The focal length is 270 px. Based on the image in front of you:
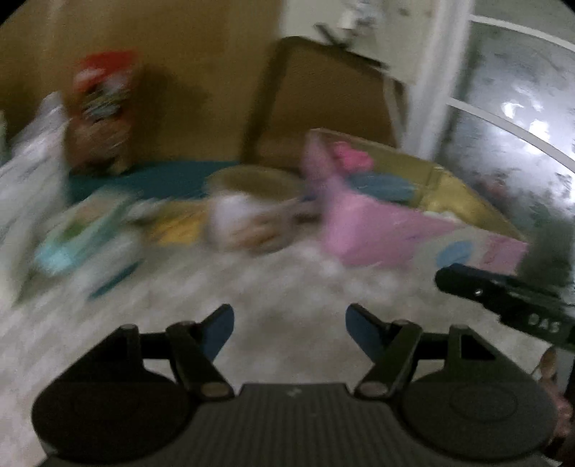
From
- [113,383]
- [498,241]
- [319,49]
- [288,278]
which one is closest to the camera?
[113,383]

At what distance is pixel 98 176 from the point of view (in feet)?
0.95

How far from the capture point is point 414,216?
0.22 meters

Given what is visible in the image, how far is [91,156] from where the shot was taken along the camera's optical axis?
0.27m

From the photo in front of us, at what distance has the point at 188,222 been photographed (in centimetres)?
23.1

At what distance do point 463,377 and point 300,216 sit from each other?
25.2 centimetres

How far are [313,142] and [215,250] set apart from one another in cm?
24.2

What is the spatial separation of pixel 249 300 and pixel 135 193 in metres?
0.20

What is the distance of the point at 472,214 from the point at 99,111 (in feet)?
1.95

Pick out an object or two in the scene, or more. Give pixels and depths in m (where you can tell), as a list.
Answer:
- box (377, 230): 0.223 m
- red-topped bag (101, 93): 0.233 m
- glass door (521, 126)

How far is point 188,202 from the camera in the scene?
0.860ft

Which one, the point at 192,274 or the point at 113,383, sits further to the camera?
the point at 192,274

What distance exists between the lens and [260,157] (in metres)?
0.48

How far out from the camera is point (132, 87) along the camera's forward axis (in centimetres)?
26.1

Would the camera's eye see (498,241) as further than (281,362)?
Yes

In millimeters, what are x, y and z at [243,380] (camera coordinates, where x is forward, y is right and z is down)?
(132, -27, 75)

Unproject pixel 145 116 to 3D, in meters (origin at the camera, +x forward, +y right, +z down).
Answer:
(0.361, -0.245, -0.213)

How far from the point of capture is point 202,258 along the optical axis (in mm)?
207
